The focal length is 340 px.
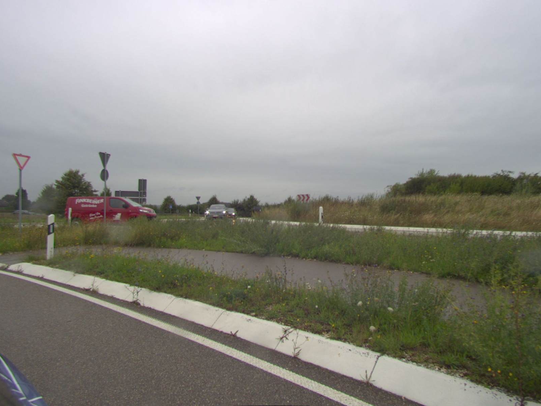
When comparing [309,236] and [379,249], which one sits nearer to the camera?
[379,249]

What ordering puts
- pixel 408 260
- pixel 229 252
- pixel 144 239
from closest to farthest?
pixel 408 260, pixel 229 252, pixel 144 239

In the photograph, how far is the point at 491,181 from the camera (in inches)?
1221

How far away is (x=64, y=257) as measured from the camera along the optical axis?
329 inches

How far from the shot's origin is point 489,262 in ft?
18.2

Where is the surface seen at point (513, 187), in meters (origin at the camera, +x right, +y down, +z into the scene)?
(23.81, -1.47, 32.66)

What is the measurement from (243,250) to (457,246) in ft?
17.2

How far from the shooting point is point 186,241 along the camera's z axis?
36.8 feet

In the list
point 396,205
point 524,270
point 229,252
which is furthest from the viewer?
point 396,205

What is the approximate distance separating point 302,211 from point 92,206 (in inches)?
535

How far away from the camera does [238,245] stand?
1015 centimetres

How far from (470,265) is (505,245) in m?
0.80

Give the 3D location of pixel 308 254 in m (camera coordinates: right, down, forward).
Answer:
(0.94, 1.24, 8.25)

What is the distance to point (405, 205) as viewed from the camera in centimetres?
2108

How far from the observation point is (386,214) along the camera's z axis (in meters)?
21.2

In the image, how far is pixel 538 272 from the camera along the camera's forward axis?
512 centimetres

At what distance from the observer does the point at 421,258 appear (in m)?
7.08

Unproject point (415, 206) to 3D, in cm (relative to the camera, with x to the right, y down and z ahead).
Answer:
(893, 23, 2066)

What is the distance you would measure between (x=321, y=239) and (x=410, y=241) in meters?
2.18

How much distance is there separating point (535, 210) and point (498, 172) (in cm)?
1694

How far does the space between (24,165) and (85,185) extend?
2949 cm

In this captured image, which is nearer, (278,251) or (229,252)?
(278,251)
